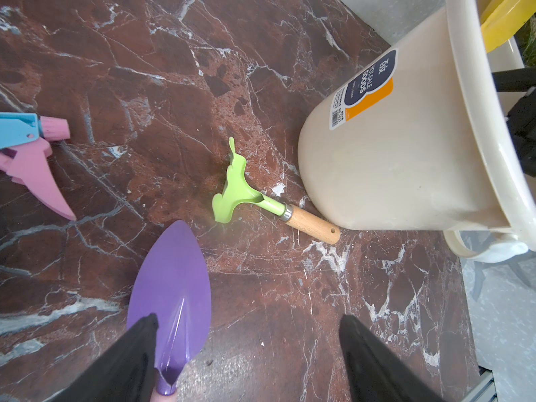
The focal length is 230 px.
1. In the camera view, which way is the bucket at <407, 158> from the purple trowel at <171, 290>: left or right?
right
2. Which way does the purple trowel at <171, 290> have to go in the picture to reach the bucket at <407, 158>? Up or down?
up
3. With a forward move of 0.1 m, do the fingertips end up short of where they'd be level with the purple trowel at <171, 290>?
no
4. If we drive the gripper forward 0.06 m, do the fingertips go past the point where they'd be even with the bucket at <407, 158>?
no
